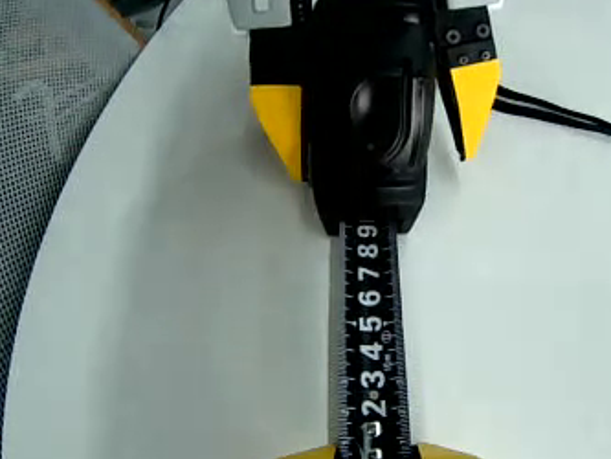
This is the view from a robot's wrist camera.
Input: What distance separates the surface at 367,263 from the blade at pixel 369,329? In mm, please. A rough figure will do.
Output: Estimated: 26 millimeters.
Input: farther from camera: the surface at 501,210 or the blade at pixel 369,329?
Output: The surface at 501,210, it's more distant.
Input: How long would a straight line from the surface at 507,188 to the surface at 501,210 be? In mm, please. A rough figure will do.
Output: Around 14 millimeters.
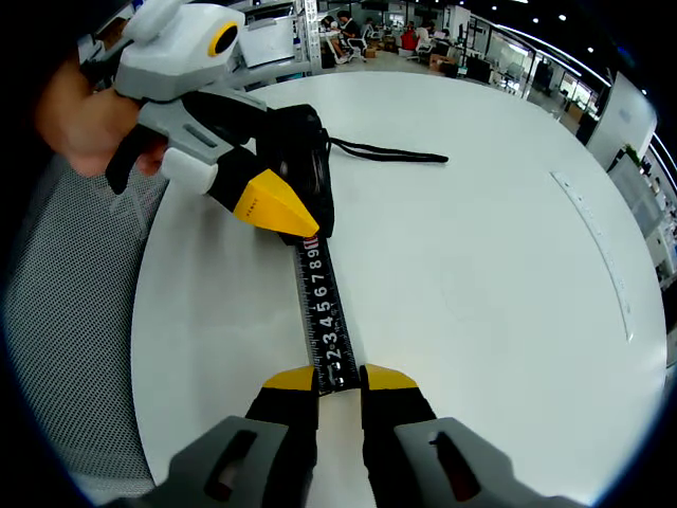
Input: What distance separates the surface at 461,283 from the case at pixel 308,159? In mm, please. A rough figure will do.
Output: Estimated: 134 millimeters.
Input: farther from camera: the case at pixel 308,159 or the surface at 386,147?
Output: The surface at 386,147, it's more distant.
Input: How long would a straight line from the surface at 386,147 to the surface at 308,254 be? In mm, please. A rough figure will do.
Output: Around 162 millimeters.
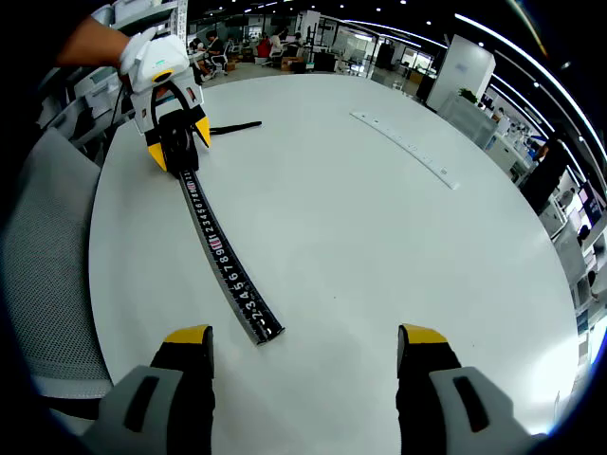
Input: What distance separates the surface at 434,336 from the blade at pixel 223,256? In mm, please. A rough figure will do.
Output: Estimated: 175 millimeters.
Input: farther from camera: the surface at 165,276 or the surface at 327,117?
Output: The surface at 327,117, it's more distant.
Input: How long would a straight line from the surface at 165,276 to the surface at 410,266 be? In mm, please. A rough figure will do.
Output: Around 260 millimeters.
